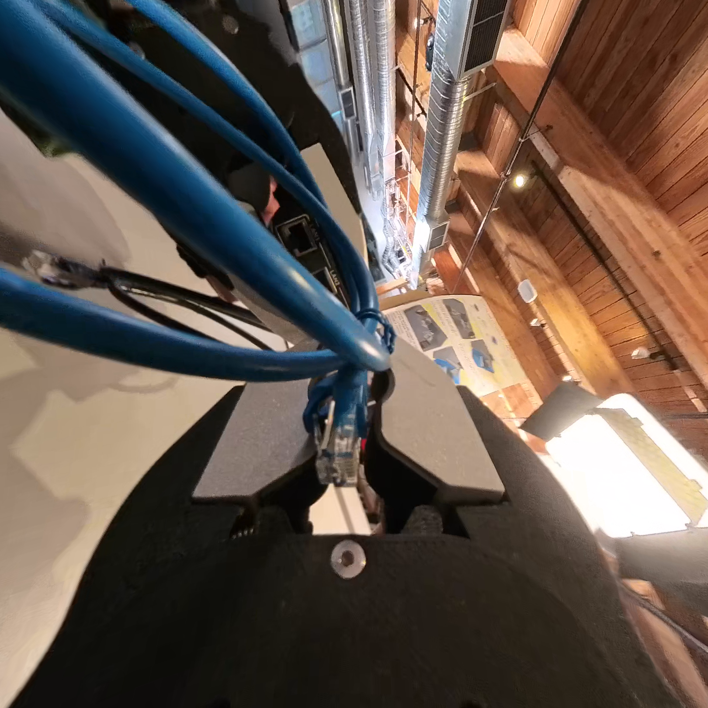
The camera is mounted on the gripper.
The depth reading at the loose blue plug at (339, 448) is 7.2 cm.
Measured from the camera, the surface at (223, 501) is 6.3 cm away.
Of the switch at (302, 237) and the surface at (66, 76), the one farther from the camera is the switch at (302, 237).
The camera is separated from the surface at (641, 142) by 217.0 cm.
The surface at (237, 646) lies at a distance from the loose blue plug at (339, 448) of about 3.8 cm.
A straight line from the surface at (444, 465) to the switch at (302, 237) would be 11.9 cm long.
